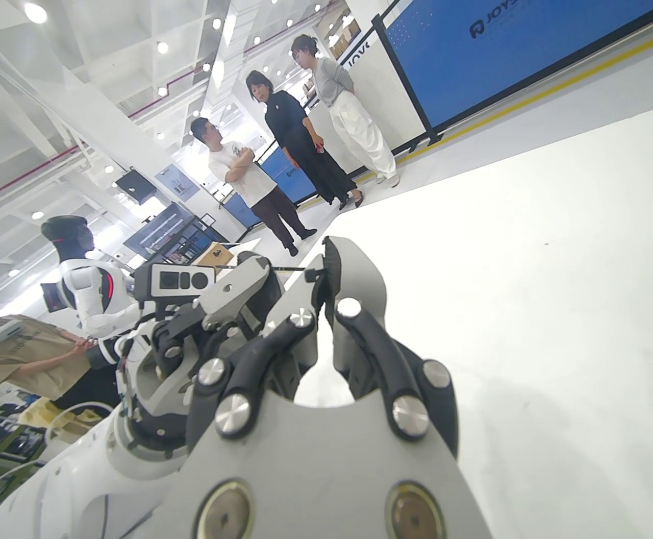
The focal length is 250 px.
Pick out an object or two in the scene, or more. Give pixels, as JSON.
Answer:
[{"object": "zip tie", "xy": [290, 269]}]

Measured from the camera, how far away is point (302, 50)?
5.629ft

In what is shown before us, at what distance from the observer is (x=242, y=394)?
0.201 feet

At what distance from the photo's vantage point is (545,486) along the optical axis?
6.06 inches

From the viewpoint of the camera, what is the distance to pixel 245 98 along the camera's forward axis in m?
4.553

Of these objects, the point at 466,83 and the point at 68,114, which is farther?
the point at 68,114

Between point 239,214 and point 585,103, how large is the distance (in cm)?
469.7

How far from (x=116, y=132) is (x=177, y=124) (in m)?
1.081

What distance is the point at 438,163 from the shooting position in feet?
6.348

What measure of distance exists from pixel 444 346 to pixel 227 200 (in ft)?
15.908

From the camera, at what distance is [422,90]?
6.754 ft

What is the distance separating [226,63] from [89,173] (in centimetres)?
308.6

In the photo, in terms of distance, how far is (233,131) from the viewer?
4692 millimetres

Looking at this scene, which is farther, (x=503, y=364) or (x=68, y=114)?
(x=68, y=114)

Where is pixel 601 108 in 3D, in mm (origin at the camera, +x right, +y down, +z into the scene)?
(1413, -783, 1207)

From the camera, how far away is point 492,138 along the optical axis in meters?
1.669

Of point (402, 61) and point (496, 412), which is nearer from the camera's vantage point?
point (496, 412)

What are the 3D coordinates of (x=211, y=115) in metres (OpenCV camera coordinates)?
(-2.408, -2.866, 4.583)
